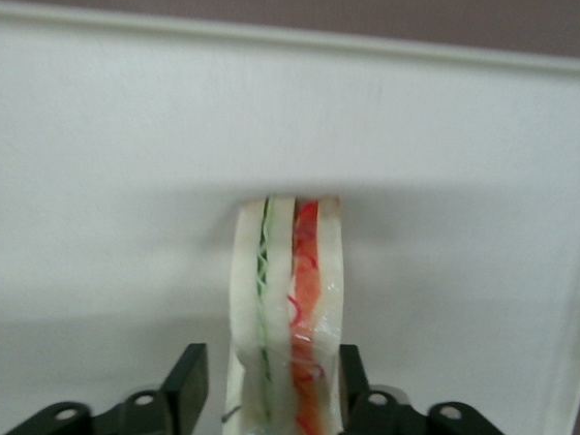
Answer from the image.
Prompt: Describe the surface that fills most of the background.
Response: It is a plain, smooth white surface with a pale rim near the top.

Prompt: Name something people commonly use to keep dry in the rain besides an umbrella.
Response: People commonly wear a raincoat to keep dry in the rain.

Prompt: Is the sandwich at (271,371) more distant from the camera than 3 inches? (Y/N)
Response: Y

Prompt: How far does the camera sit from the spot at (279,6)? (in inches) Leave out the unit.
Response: 7.3

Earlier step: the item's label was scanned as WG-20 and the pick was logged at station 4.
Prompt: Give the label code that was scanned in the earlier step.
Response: The scanned label code was WG-20.

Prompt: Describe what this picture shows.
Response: A wrapped sandwich with white bread and red and green fillings sits between two black gripper fingers in front of a plain white surface.

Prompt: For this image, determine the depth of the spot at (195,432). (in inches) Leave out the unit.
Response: 8.9

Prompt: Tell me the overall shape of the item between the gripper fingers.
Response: It is a tall, narrow block with layers running lengthwise.

